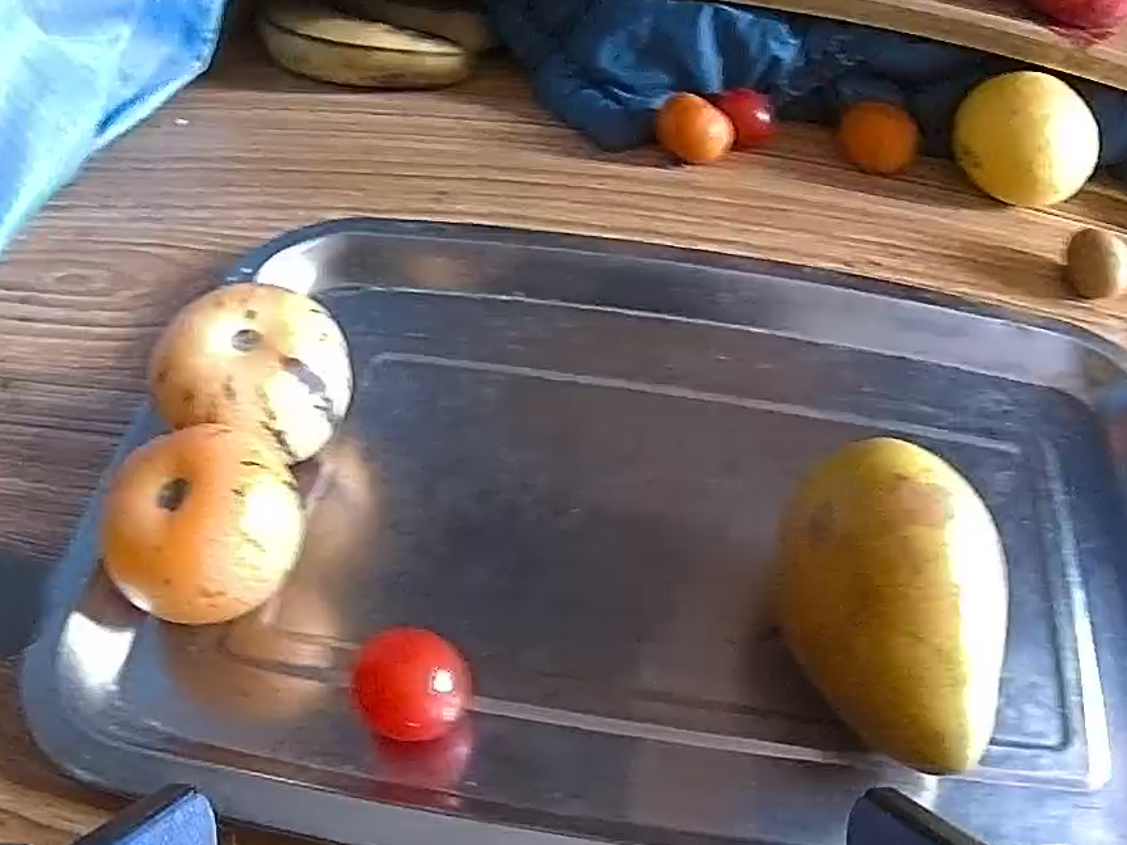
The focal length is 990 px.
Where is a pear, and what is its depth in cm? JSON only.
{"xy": [898, 601], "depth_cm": 18.3}
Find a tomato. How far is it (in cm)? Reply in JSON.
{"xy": [412, 683], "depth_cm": 20.0}
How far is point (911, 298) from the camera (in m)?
0.281
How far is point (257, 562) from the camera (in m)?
0.210
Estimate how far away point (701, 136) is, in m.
0.338
